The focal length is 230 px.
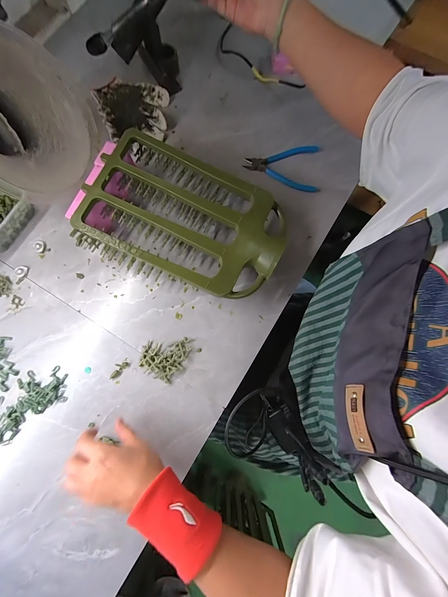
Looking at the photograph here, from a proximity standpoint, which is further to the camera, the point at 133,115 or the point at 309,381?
the point at 133,115

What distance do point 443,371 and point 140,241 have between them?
47.4 cm

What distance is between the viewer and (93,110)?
537 millimetres

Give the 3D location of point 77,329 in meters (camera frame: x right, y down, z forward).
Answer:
(-0.270, 0.061, 0.423)

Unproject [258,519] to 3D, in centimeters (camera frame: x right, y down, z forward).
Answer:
(14.0, 88.7, 86.0)

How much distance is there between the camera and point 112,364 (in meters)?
0.401

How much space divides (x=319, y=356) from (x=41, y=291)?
519mm

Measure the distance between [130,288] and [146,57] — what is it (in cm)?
54.8

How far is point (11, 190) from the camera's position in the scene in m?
0.410

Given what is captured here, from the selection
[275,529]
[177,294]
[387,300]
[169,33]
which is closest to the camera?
[387,300]

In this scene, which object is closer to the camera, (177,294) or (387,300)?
(387,300)

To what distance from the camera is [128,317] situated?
422 millimetres

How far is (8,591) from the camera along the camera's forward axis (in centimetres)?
32.1

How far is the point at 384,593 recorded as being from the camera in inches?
6.43

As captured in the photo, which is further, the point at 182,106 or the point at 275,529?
the point at 275,529

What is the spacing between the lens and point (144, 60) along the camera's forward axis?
596 mm

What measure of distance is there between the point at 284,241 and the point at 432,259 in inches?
7.35

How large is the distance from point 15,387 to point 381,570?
21.48 inches

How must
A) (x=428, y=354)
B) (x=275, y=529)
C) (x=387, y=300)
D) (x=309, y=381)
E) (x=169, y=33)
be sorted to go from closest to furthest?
(x=428, y=354) → (x=387, y=300) → (x=309, y=381) → (x=169, y=33) → (x=275, y=529)

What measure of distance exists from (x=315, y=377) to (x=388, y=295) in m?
0.191

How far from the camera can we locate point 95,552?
330 millimetres

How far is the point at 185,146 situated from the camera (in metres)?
0.520

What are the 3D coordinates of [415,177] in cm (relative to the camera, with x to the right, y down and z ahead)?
(24.4, -15.1, 30.2)
